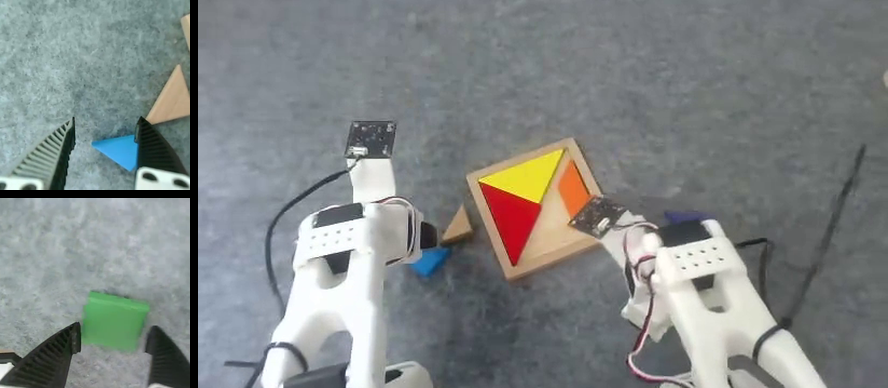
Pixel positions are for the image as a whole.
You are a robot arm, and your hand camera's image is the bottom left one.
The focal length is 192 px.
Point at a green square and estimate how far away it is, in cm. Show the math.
Position in the image: (114, 320)
Edge pixels: (82, 316), (142, 327)
Apparent size = sqrt((142 - 82)^2 + (327 - 316)^2) = 61 px
Real size ≈ 3.7 cm
Distance = focal length * real size / apparent size = 192 * 3.7 / 61 = 11.6 cm
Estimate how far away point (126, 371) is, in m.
0.151
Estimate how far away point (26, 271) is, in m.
0.115
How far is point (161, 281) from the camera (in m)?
0.110
